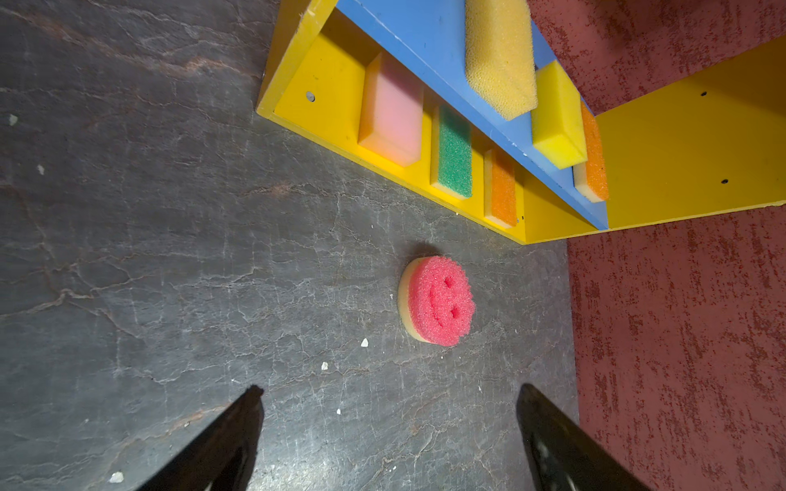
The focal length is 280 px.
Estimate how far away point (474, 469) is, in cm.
37.4
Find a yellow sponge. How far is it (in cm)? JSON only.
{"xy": [500, 60], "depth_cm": 21.0}
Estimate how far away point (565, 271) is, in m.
0.689
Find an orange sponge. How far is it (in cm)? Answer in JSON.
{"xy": [590, 183], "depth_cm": 35.3}
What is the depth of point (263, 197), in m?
0.251
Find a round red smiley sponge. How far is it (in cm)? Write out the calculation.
Location: (435, 295)
Endpoints: (427, 342), (445, 257)
Apparent span = sqrt((445 - 427)**2 + (342 - 257)**2) = 87 px
Actual span ~ 9.8 cm
Distance = focal length * actual span / apparent span = 280 * 9.8 / 87 = 31.5 cm
